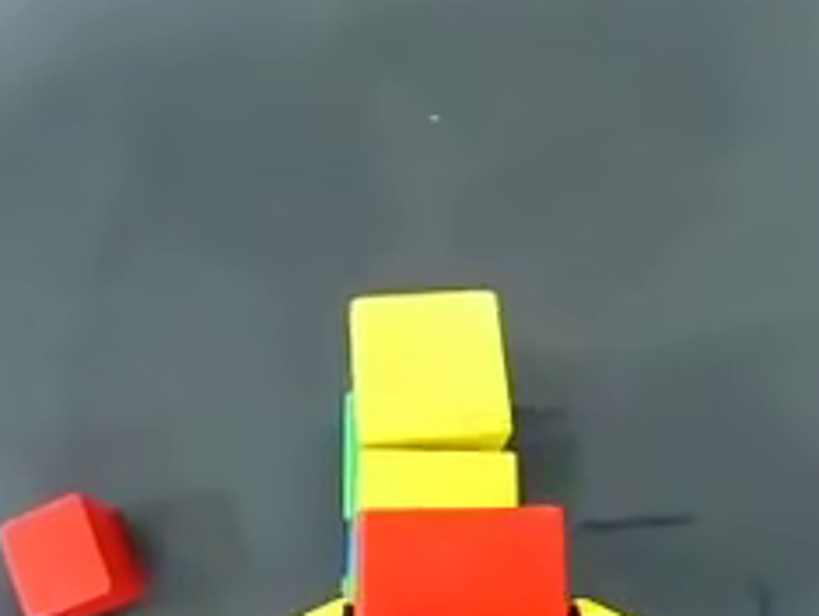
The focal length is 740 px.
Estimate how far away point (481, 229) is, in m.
0.26
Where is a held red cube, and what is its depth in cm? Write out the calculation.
Pixel: (460, 607)
Edge pixels: (351, 610), (568, 610)
Size in pixels = 568 − 351 = 217 px
Real size ≈ 3.1 cm
Distance from the camera = focal length × real size ÷ size in pixels = 740 × 3.1 ÷ 217 = 10.6 cm
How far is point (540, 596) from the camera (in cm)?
10.1
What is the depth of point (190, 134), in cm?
26.1
